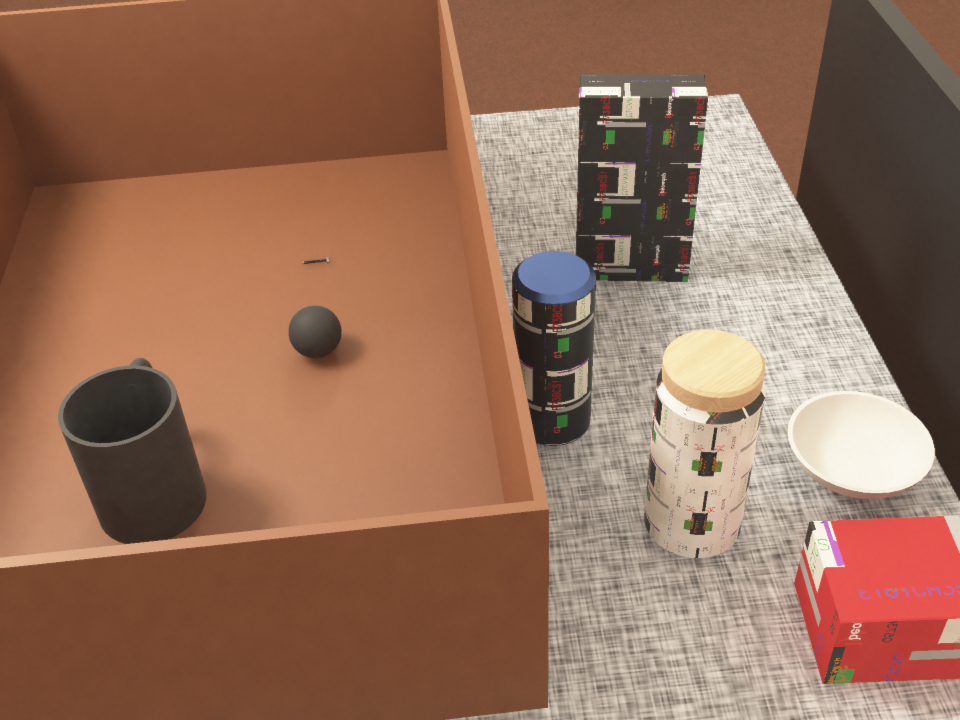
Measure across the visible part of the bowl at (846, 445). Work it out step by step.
Actual size: about 9.0 cm
Endpoints: (790, 445), (932, 445)
Size in pixels = 932 - 790 = 142 px
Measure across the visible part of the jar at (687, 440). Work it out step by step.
Actual size: about 5.8 cm
Endpoints: (652, 434), (754, 453)
Size in pixels = sqrt((754 - 652)^2 + (453 - 434)^2) = 104 px
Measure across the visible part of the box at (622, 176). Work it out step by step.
Actual size: about 9.0 cm
Endpoints: (578, 175), (698, 178)
Size in pixels = sqrt((698 - 578)^2 + (178 - 175)^2) = 120 px
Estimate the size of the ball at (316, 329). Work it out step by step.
Actual size: about 3.9 cm
Endpoints: (296, 350), (333, 313)
Size in pixels = sqrt((333 - 296)^2 + (350 - 313)^2) = 52 px
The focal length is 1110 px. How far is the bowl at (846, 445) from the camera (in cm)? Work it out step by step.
Distance = focal length * actual size / size in pixels = 1110 * 9.0 / 142 = 70.4 cm
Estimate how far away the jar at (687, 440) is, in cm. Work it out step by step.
Distance = focal length * actual size / size in pixels = 1110 * 5.8 / 104 = 61.9 cm
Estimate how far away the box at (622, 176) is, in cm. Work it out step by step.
Distance = focal length * actual size / size in pixels = 1110 * 9.0 / 120 = 83.2 cm
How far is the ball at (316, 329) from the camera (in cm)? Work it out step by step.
Distance = focal length * actual size / size in pixels = 1110 * 3.9 / 52 = 83.2 cm
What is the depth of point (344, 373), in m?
0.83
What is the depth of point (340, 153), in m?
1.05
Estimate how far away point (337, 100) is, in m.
1.01
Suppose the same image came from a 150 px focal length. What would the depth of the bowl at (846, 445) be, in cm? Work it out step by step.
Distance = focal length * actual size / size in pixels = 150 * 9.0 / 142 = 9.5 cm
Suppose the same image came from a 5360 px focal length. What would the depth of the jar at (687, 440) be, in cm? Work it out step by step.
Distance = focal length * actual size / size in pixels = 5360 * 5.8 / 104 = 298.9 cm
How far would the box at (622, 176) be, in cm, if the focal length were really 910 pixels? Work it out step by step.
Distance = focal length * actual size / size in pixels = 910 * 9.0 / 120 = 68.2 cm
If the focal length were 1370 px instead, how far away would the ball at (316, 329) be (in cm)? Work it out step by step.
Distance = focal length * actual size / size in pixels = 1370 * 3.9 / 52 = 102.8 cm
